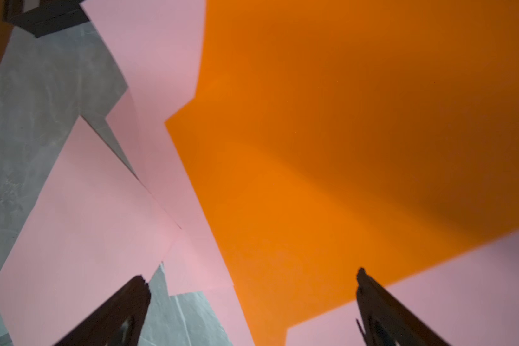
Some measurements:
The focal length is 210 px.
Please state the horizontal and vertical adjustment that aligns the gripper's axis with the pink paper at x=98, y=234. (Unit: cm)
18.5 to the left, 9.5 down
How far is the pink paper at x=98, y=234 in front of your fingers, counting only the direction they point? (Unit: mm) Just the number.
130
